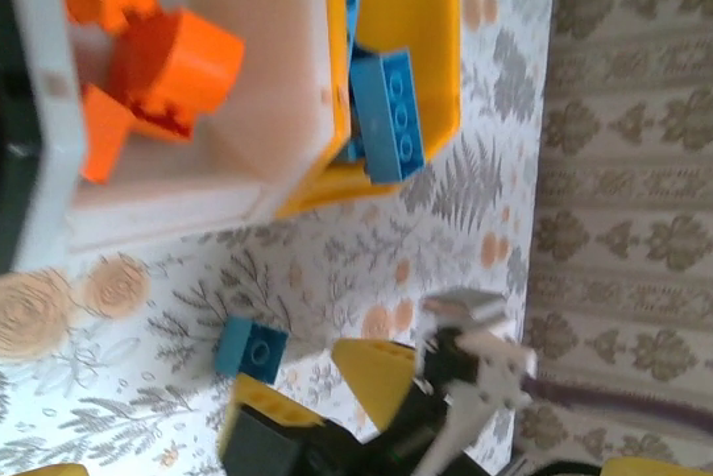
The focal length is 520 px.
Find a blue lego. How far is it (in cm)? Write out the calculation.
Location: (249, 351)
Edge pixels: (220, 341), (280, 361)
Apparent size = sqrt((280 - 220)^2 + (361 - 341)^2) = 63 px
Real size: about 3.6 cm
Depth = focal length * real size / apparent size = 520 * 3.6 / 63 = 29.7 cm
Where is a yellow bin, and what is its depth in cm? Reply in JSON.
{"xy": [405, 12], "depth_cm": 30.3}
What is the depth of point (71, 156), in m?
0.140
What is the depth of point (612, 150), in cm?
63.8
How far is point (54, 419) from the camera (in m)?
0.224
